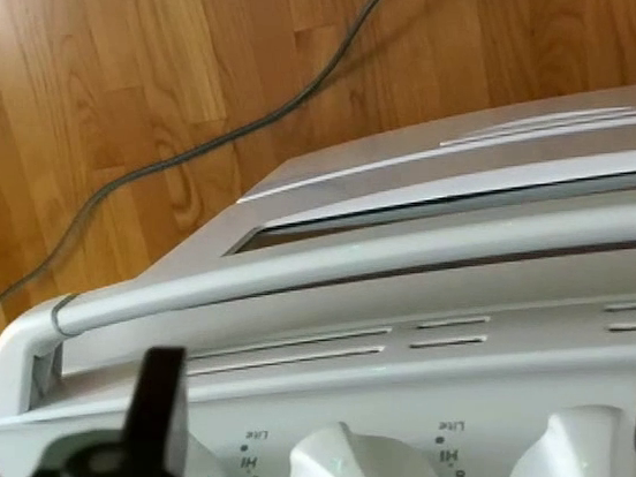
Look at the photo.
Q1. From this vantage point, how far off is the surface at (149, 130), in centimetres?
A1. 123.7 cm.

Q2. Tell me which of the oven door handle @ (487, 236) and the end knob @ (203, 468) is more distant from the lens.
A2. The oven door handle.

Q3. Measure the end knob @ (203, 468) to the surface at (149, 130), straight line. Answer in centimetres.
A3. 100.6 cm.

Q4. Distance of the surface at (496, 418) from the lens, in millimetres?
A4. 287 mm.

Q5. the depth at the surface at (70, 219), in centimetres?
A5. 131.1 cm.

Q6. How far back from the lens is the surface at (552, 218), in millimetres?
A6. 321 mm.

